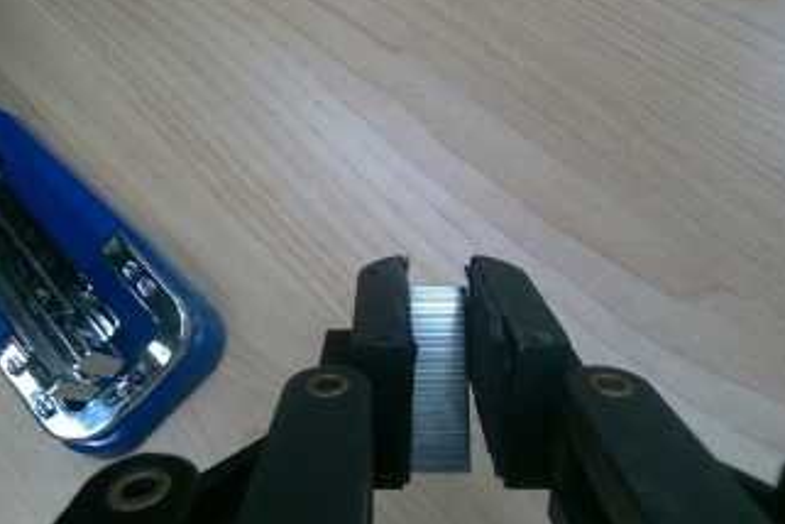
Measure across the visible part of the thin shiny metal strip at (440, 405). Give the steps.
Real span ≈ 3.2 cm
Opposite edges: (440, 287), (440, 471)
Apparent span = 471 - 287 = 184 px
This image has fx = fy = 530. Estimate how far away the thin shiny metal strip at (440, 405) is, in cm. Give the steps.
Depth = focal length × real span / apparent span = 530 × 3.2 / 184 = 9.2 cm
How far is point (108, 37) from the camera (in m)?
0.211
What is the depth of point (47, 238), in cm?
16.0
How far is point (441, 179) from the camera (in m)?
0.176
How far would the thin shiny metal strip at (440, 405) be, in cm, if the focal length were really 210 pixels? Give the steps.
Depth = focal length × real span / apparent span = 210 × 3.2 / 184 = 3.7 cm
